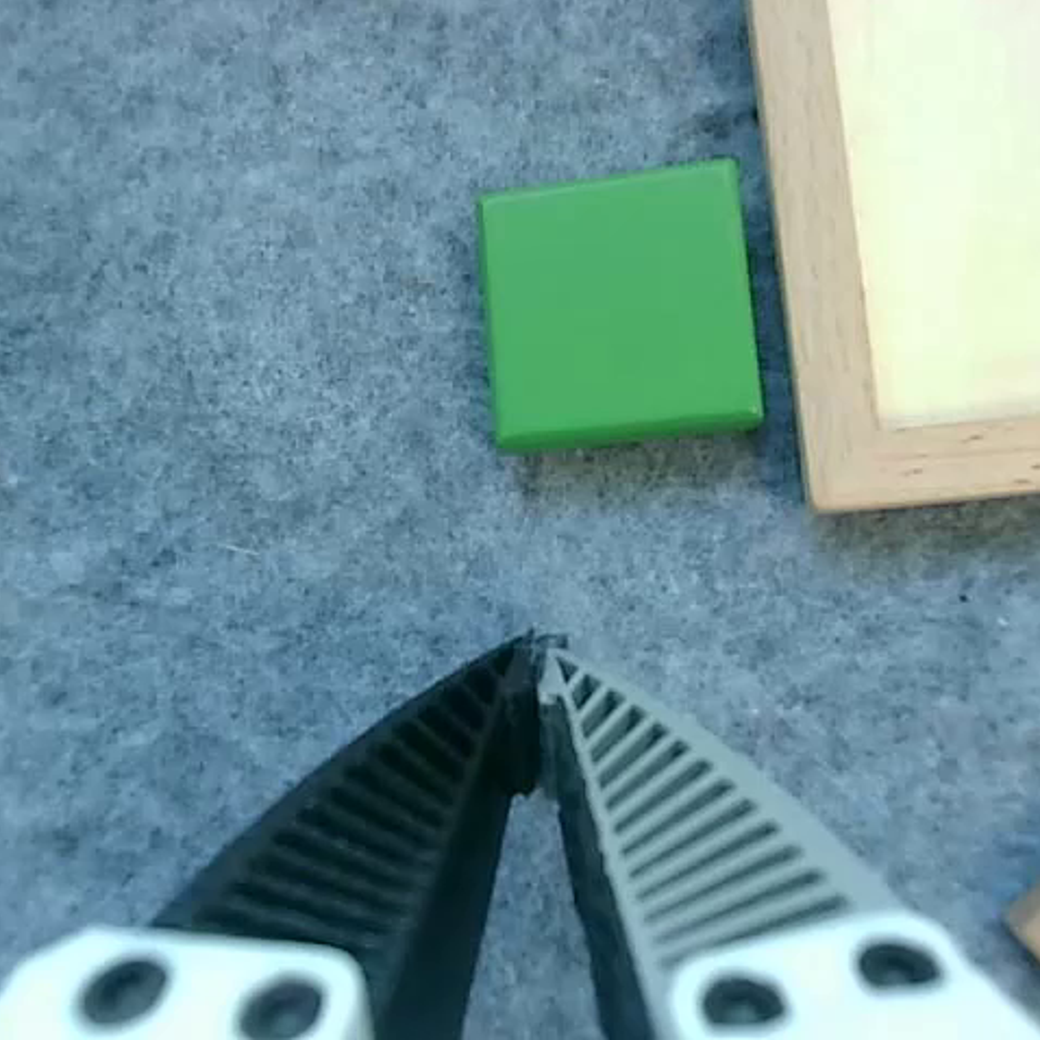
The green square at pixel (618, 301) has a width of 3.3 centimetres.
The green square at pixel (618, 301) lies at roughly 12.4 centimetres from the camera.
